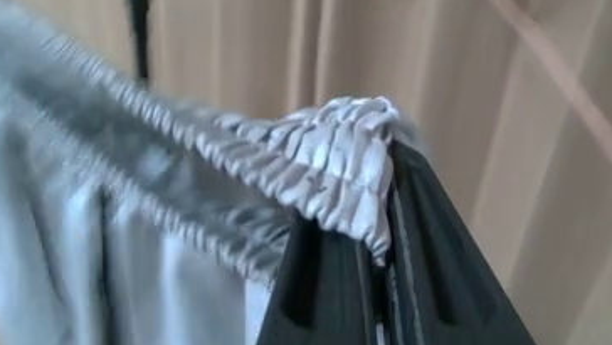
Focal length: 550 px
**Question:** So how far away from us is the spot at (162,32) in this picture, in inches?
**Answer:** 39.6 inches.

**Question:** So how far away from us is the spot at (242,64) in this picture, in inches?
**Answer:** 36.7 inches.

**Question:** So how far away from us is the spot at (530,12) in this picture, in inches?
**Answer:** 24.7 inches.

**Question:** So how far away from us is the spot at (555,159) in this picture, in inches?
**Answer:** 27.0 inches.

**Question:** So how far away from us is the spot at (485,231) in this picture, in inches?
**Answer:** 31.3 inches.

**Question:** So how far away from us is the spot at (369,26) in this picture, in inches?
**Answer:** 29.8 inches.

